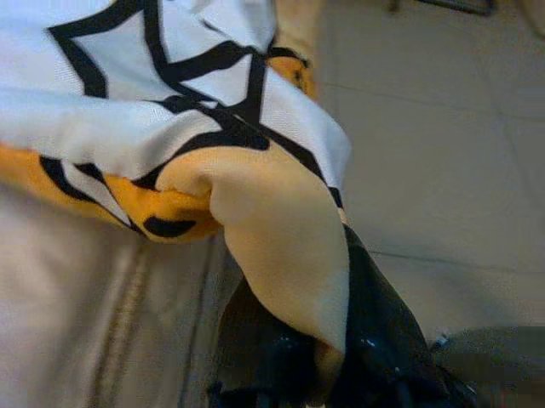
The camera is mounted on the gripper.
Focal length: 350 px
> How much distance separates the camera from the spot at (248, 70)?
0.123 meters
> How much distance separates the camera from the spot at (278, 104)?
0.113 meters
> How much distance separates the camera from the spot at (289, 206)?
0.056 meters
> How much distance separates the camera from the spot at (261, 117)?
0.111 meters
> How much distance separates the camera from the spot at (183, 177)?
0.063 meters
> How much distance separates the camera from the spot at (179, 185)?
0.065 meters
